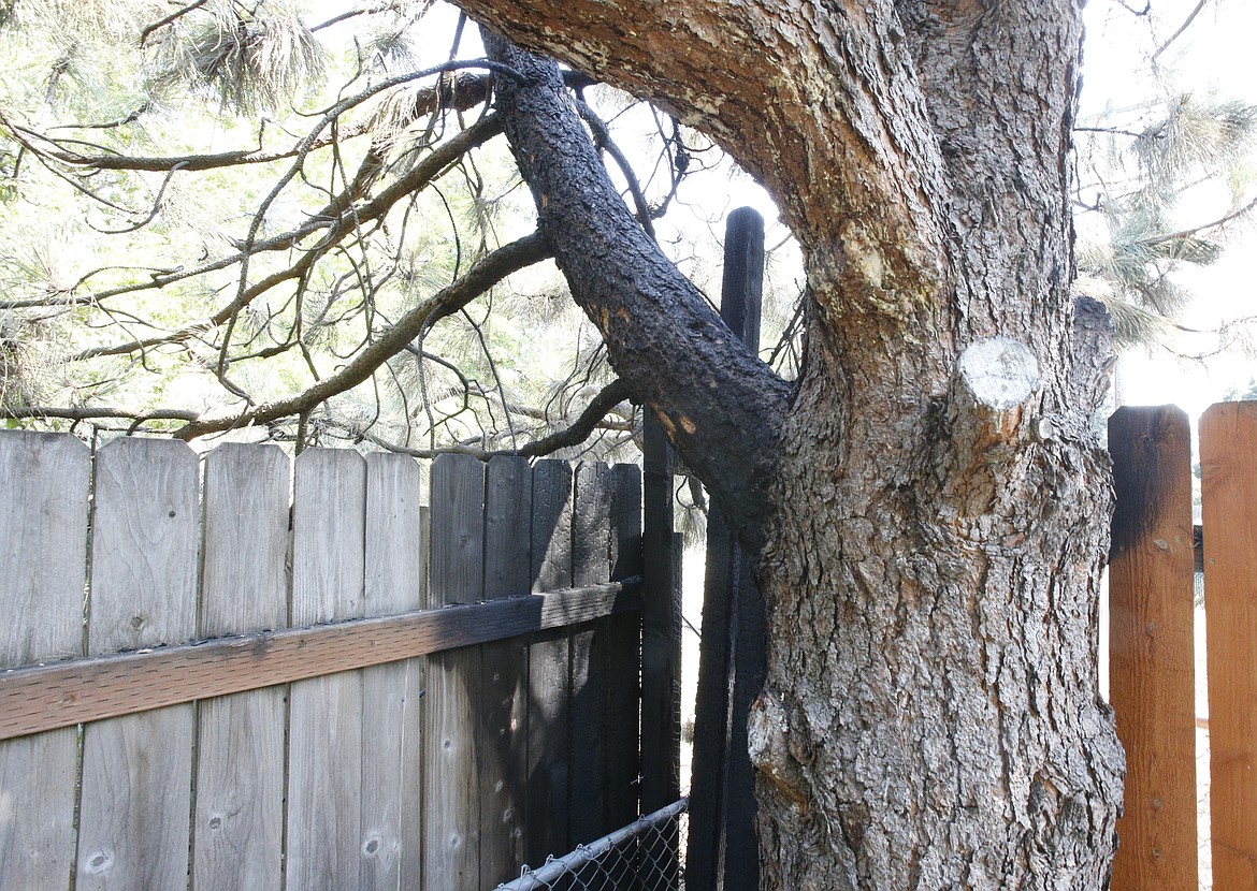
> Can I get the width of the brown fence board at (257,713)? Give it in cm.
I'd say 11.2 cm.
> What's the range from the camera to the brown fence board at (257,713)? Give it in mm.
The brown fence board at (257,713) sits about 1264 mm away.
